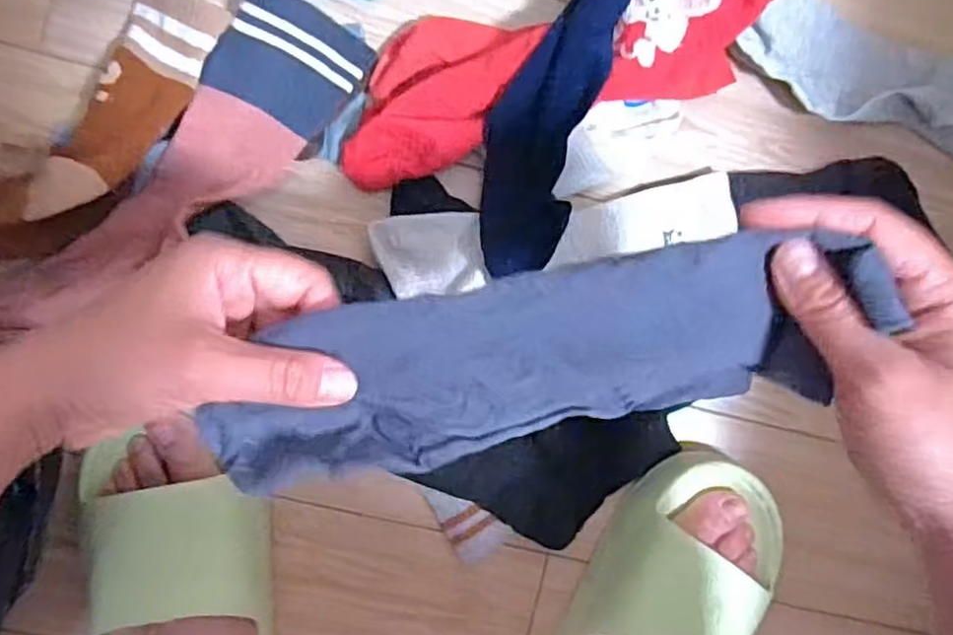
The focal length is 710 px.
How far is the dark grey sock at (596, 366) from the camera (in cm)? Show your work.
Opposite edges: (195, 420), (899, 294)
Physical span ≈ 29.2 cm
Span in the image = sqrt((899 - 195)^2 + (420 - 294)^2) = 715 px
Depth = focal length * physical span / span in the image = 710 * 29.2 / 715 = 29.0 cm
